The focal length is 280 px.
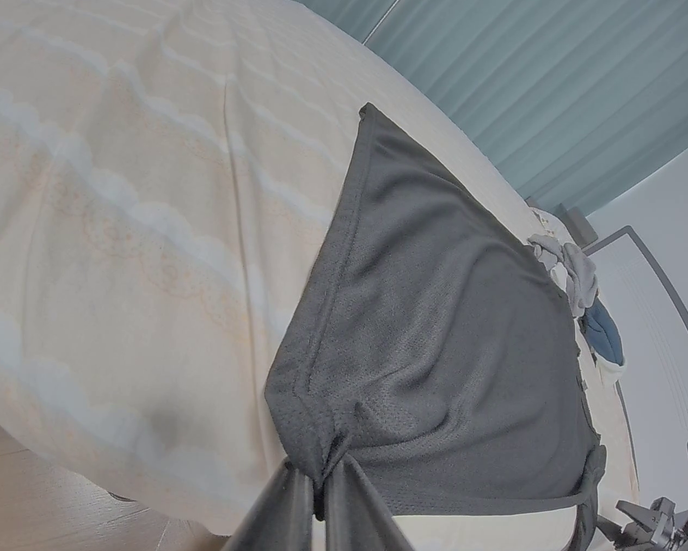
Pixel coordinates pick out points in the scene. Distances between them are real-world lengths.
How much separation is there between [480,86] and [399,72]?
42.6cm

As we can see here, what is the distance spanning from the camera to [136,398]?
70 millimetres

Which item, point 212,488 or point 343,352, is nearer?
point 212,488

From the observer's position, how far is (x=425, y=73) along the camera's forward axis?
131.4cm

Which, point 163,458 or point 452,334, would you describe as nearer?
point 163,458

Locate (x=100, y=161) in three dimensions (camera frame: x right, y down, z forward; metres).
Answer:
(-0.107, -0.056, 0.098)

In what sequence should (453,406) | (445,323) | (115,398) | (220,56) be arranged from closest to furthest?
(115,398)
(453,406)
(445,323)
(220,56)

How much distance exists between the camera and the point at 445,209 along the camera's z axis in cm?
31.1

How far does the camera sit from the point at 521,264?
43.8cm

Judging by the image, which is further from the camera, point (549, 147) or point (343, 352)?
point (549, 147)

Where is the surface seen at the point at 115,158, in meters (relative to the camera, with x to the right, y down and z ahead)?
(-0.103, -0.058, 0.103)

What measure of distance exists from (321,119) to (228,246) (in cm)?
19.7

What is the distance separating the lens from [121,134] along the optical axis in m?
0.111

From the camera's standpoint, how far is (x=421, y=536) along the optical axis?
0.111 meters

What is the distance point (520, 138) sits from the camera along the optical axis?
4.675 feet

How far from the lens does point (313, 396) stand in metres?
0.104

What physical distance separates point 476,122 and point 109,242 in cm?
177.8

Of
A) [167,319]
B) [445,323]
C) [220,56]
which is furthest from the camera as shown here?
[220,56]

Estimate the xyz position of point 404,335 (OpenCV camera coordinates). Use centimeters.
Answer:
(3.5, 3.4, 16.0)

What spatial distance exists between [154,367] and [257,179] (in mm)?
116

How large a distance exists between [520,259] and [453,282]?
302mm

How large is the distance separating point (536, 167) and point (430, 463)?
76.57 inches

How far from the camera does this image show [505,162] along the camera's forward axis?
60.74 inches
